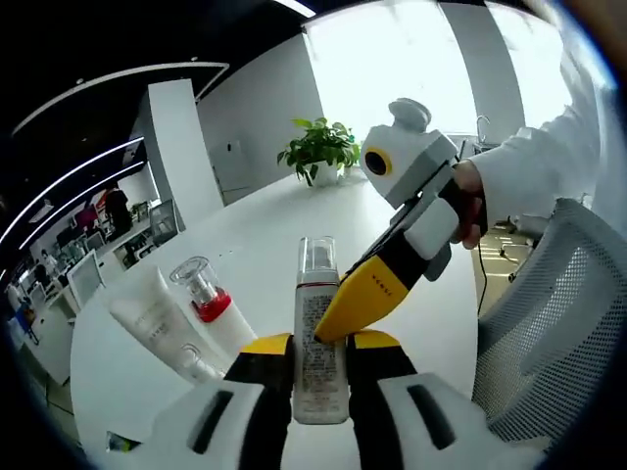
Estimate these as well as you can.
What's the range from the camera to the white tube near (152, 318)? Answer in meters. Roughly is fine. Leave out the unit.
0.11

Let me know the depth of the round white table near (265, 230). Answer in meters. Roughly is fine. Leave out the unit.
0.65

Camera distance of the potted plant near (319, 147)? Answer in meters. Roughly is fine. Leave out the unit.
0.88

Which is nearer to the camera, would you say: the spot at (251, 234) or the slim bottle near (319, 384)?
slim bottle near (319, 384)

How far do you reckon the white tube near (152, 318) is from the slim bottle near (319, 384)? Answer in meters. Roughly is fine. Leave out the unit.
0.14

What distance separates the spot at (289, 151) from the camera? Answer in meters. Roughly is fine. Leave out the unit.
0.94

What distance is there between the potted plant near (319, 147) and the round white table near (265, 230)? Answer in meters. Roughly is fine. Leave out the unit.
0.48

